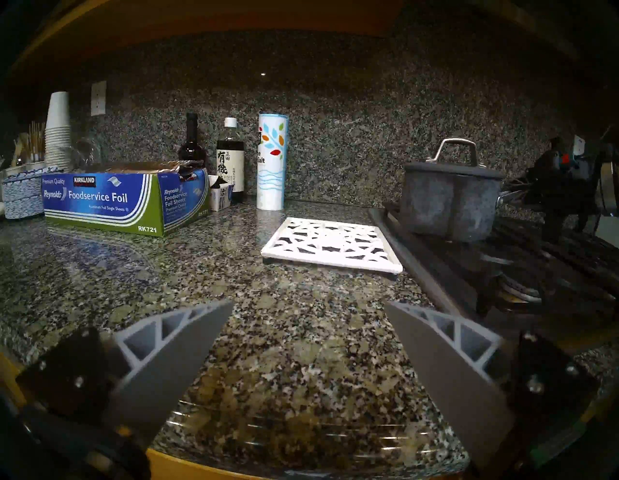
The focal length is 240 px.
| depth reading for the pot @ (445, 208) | 31.5 cm. |
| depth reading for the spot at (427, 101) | 57.6 cm. |
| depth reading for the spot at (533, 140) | 58.0 cm. |
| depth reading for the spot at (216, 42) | 54.3 cm. |
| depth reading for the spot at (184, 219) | 39.1 cm. |
